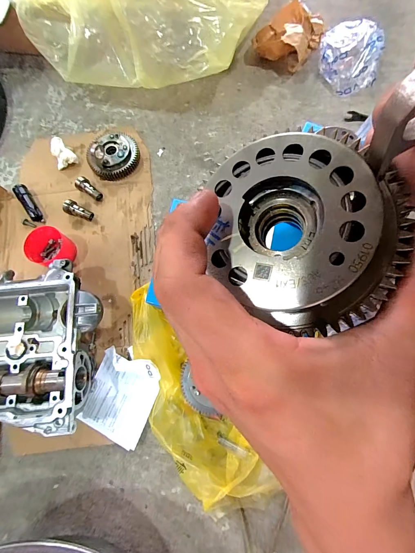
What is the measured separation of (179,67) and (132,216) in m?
0.263

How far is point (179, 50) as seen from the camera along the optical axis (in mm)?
426

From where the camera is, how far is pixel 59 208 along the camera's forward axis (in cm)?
50.6

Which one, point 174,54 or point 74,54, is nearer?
point 174,54

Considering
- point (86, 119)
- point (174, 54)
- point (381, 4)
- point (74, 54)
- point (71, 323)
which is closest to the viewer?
point (71, 323)

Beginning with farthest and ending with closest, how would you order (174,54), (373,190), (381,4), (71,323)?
1. (381,4)
2. (174,54)
3. (71,323)
4. (373,190)

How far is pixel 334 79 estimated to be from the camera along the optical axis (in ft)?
1.800

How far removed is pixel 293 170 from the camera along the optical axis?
0.106 m

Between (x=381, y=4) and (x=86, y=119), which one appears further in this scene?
(x=381, y=4)

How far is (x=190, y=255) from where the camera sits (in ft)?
0.279

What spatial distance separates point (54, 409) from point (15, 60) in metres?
0.782

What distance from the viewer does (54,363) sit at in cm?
36.9

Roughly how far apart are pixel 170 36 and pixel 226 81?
19.6 centimetres

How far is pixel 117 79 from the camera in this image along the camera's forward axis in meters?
0.509

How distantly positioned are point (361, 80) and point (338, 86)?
41 millimetres

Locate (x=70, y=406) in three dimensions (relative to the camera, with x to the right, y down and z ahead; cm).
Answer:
(-17.5, 16.7, 33.7)

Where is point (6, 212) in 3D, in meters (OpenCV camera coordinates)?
(-0.383, -0.123, 0.504)

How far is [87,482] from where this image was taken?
38.7cm

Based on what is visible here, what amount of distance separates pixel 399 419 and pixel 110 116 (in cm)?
67.3

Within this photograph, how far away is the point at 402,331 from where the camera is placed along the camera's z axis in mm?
96

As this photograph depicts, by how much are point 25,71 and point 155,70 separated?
387 millimetres

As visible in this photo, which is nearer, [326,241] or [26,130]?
[326,241]

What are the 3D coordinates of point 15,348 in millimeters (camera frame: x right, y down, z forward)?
(-265, 100, 365)
